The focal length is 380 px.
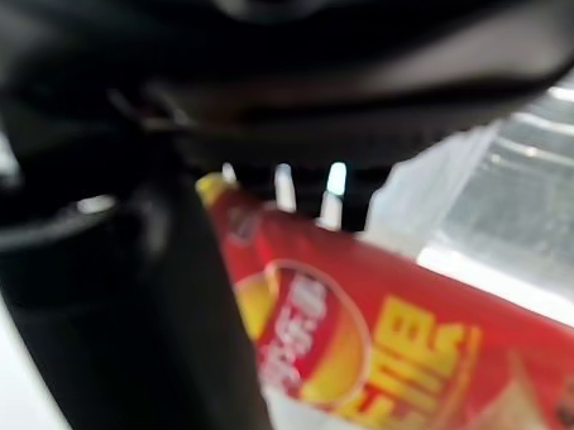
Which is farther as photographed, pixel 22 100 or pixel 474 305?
pixel 474 305

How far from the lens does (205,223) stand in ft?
0.194

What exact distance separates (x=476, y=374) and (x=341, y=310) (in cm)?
3.3

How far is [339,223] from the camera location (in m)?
0.159

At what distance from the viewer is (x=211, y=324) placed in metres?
0.057

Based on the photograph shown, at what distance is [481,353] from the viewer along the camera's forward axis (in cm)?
8.2

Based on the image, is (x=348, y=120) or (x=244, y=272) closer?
(x=348, y=120)

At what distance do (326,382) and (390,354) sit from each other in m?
0.017

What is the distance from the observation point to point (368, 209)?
5.99 inches

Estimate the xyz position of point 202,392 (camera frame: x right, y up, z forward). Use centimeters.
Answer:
(-1.2, -2.6, 5.4)

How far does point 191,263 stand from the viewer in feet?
0.179

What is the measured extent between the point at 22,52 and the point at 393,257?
0.081 meters

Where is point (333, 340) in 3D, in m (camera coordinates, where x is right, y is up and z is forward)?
(0.011, -0.030, 0.089)

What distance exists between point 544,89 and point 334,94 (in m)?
0.033

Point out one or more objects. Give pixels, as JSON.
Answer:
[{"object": "red can", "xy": [448, 369]}]

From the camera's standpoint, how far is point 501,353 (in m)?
0.081

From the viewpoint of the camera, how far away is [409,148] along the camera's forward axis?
0.070 m
